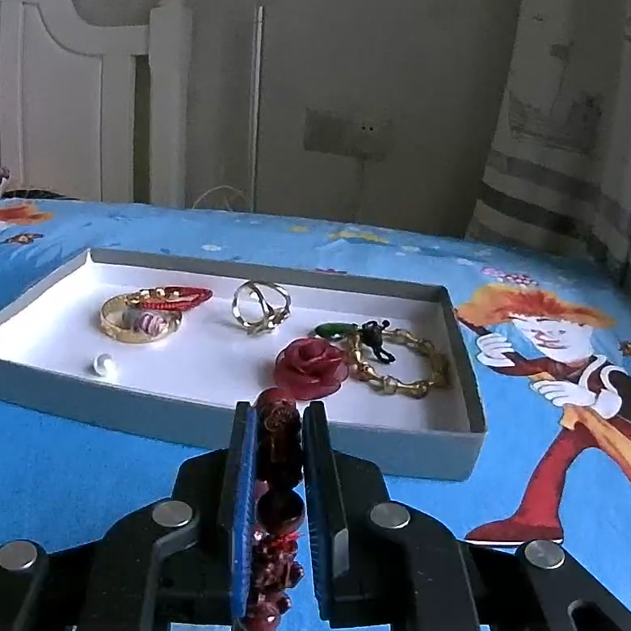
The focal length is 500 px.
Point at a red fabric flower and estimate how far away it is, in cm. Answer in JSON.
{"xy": [310, 370], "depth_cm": 28.1}
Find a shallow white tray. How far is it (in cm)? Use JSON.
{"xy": [166, 377], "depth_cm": 29.8}
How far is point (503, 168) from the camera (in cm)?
72.4
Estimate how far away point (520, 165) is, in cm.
69.2
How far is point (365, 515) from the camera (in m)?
0.078
